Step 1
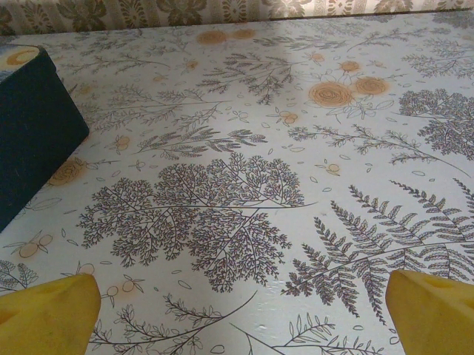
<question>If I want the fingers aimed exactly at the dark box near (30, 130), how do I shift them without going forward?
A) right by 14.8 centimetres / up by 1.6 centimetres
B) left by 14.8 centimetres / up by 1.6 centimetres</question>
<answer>B</answer>
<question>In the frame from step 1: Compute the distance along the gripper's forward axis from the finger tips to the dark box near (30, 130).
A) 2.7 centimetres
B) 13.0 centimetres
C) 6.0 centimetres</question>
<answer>B</answer>
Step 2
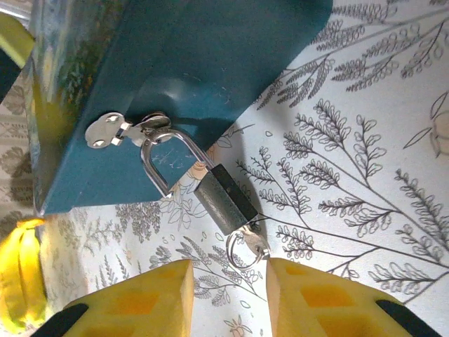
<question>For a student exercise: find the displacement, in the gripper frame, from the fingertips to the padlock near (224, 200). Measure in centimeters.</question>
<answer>Left by 0.2 centimetres / up by 0.6 centimetres / forward by 3.7 centimetres</answer>
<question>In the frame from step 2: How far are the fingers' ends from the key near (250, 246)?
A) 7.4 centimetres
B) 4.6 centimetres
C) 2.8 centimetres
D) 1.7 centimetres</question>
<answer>B</answer>
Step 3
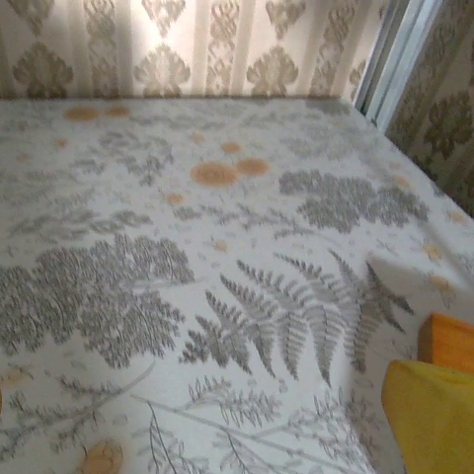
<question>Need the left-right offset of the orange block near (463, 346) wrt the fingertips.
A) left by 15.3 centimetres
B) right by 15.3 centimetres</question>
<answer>B</answer>
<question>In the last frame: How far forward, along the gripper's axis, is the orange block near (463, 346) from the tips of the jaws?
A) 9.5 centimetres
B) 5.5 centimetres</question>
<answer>A</answer>
